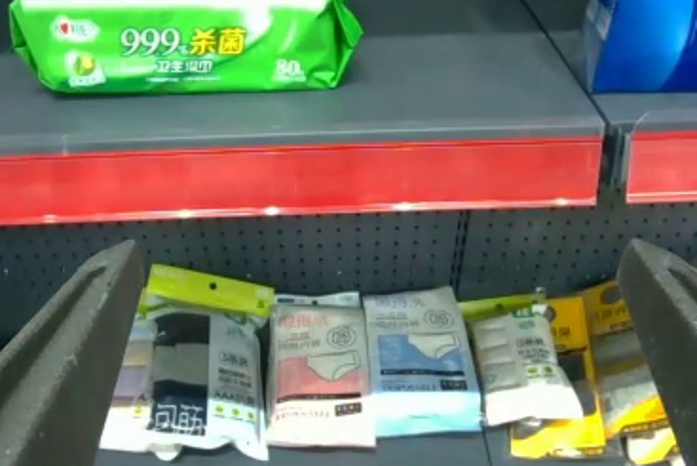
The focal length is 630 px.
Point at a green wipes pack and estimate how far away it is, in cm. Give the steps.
Position in the image: (185, 23)
Opposite edges: (10, 18), (356, 18)
Span in pixels = 356 - 10 = 346 px
Real span ≈ 20.3 cm
Depth = focal length · real span / span in pixels = 630 · 20.3 / 346 = 37.0 cm
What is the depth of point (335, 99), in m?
0.386
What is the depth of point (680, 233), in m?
0.796
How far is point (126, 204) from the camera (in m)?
0.360
